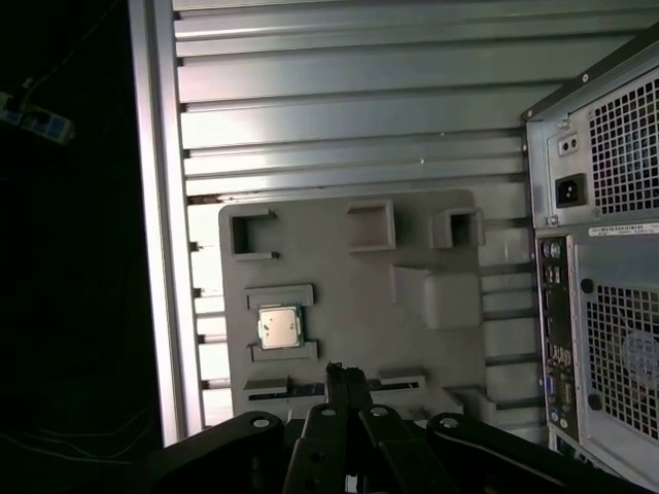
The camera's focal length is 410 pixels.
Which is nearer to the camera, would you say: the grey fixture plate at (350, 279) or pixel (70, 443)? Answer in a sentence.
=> Depth-wise, of the grey fixture plate at (350, 279) and pixel (70, 443), the nearer is the grey fixture plate at (350, 279).
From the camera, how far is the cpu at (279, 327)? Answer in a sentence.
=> The camera sees the cpu at (279, 327) at a depth of 13.1 inches.
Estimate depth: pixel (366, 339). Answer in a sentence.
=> From where the picture was taken, pixel (366, 339) is about 13.7 inches away.
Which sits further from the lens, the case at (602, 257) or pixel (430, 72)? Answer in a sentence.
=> Of pixel (430, 72) and the case at (602, 257), the one with the larger depth is pixel (430, 72).
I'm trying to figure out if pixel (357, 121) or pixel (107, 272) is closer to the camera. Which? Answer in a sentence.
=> In the comparison between pixel (357, 121) and pixel (107, 272), the closer to the camera is pixel (357, 121).
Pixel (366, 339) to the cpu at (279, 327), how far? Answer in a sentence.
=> The real-world distance between pixel (366, 339) and the cpu at (279, 327) is approximately 2.9 inches.
